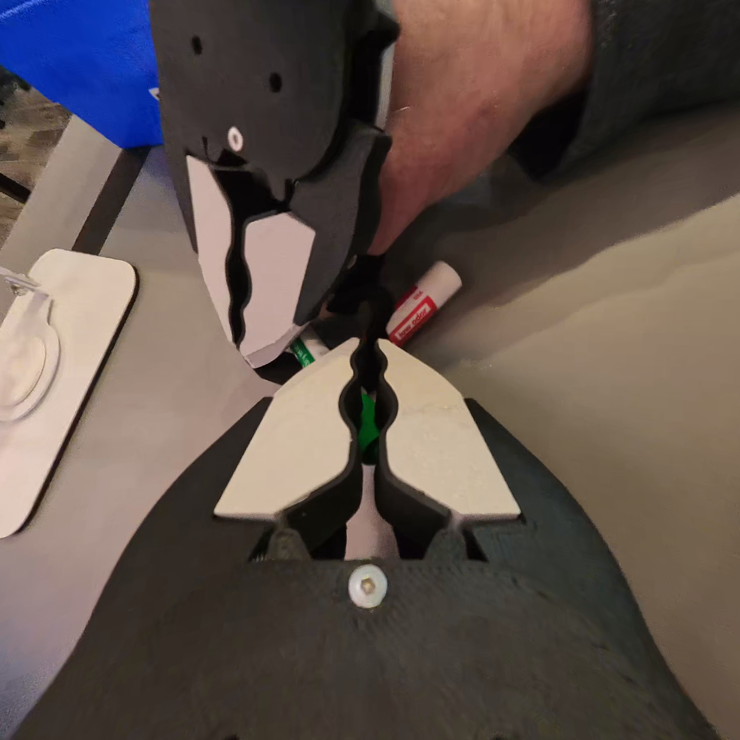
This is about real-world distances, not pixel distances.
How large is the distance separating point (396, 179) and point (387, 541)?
15.1 cm

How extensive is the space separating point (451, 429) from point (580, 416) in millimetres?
84

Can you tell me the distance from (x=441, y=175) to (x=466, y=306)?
0.212 feet

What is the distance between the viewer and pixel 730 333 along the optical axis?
0.123 meters

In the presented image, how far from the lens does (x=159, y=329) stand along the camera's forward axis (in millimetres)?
232

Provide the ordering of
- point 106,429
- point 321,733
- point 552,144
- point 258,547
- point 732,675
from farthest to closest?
point 106,429
point 552,144
point 732,675
point 258,547
point 321,733

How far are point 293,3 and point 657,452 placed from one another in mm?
180

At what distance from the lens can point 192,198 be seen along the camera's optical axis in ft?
0.403

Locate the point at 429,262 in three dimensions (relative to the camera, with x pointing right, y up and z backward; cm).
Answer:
(3.3, 6.0, -17.3)

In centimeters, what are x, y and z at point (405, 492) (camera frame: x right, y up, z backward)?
(0.8, -2.6, -6.7)

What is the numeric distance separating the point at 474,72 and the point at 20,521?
1.213ft

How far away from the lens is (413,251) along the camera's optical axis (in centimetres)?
17.8

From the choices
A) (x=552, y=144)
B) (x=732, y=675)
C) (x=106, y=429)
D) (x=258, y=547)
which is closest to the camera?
(x=258, y=547)

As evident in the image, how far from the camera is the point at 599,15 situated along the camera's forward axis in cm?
9.8

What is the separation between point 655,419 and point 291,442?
14.1 cm

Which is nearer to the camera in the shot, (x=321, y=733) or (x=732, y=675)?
(x=321, y=733)

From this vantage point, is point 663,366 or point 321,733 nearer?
point 321,733

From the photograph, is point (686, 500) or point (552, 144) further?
point (552, 144)

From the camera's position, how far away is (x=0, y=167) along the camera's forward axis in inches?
91.53

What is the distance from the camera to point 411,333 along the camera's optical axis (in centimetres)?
15.8

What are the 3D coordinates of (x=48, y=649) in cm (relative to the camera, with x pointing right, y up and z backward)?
(-19.9, -17.3, -19.2)

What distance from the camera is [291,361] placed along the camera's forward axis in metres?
0.174

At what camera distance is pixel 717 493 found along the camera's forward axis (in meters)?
0.113
